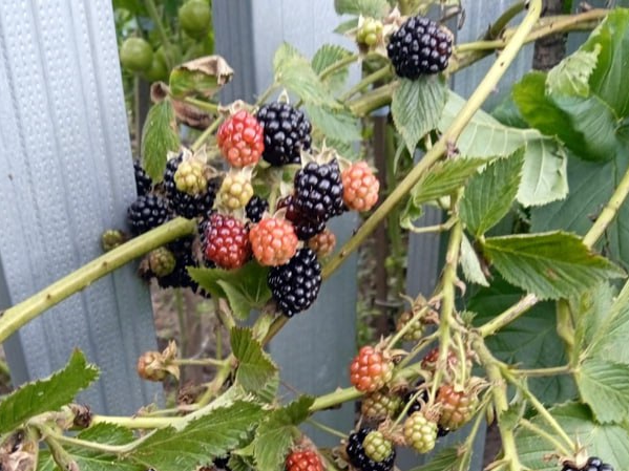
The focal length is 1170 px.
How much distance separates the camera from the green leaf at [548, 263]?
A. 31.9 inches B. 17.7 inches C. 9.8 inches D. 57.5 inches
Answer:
B
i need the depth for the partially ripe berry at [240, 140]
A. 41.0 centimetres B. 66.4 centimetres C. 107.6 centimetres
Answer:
A
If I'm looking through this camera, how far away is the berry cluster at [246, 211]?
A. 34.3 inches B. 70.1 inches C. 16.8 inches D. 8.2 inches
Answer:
C
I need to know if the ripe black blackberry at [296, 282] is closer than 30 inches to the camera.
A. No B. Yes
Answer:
B
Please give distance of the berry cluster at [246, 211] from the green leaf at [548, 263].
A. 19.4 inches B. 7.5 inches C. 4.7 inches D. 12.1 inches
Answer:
C
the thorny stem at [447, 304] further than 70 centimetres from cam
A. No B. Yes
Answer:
A
